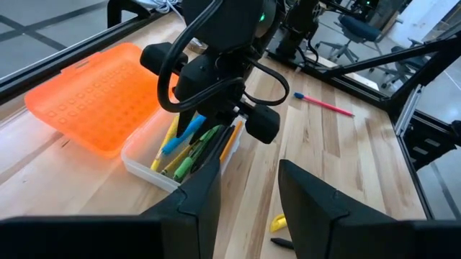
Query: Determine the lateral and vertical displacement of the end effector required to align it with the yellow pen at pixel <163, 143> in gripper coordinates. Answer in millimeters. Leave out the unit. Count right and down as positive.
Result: (-115, 83)
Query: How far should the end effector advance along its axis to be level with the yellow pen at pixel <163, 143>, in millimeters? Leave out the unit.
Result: 230
